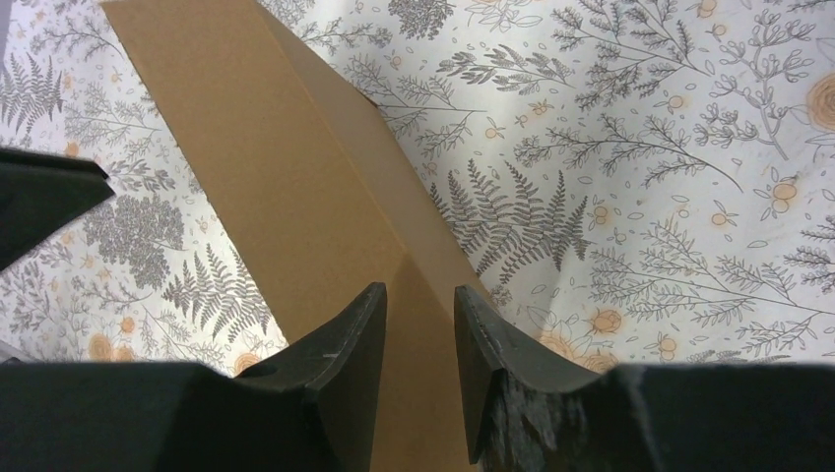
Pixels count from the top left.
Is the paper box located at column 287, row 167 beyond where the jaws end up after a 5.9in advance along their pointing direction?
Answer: nope
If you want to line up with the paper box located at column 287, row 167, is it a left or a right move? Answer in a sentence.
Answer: The lateral correction needed for the paper box located at column 287, row 167 is to the left.
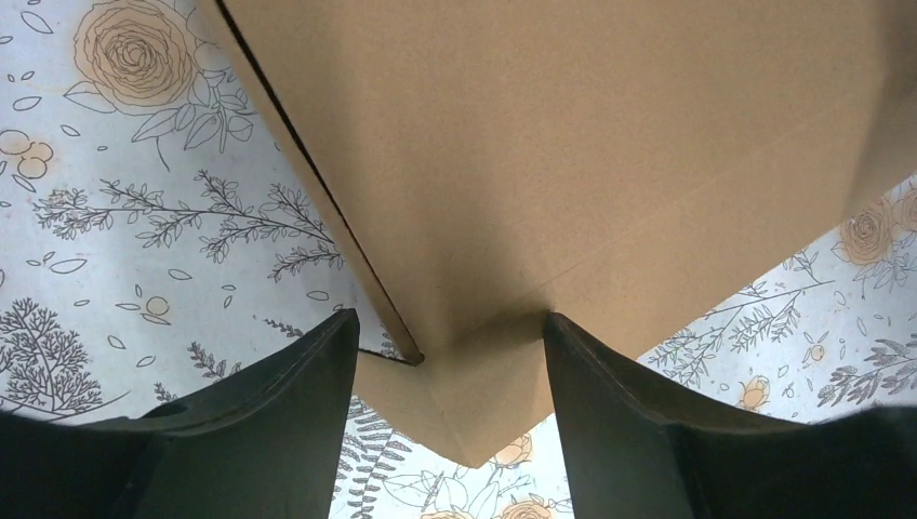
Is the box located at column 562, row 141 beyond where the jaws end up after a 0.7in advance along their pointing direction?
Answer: yep
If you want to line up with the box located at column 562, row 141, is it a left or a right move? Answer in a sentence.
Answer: The lateral correction needed for the box located at column 562, row 141 is to the right.
